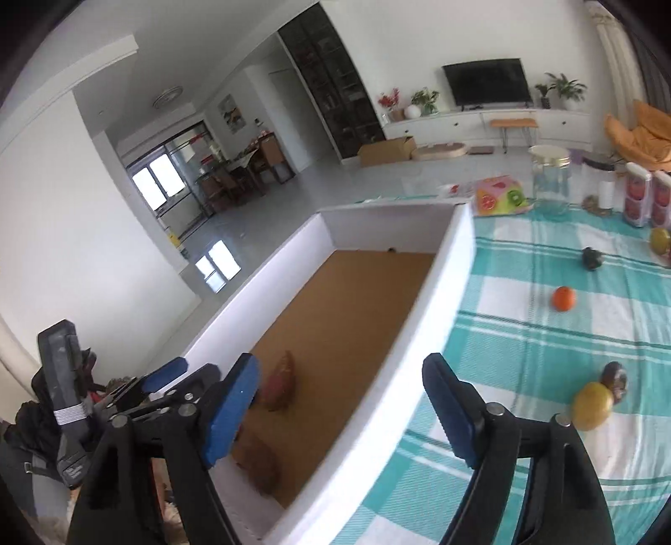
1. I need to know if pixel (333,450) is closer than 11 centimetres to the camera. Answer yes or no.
No
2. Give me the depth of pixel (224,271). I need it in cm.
227.3 centimetres
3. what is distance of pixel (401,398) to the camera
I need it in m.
0.203 metres
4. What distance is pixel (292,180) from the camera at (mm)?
3869 millimetres
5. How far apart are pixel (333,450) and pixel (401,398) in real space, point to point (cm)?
7.7 centimetres
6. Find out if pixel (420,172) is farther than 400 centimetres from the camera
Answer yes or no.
No
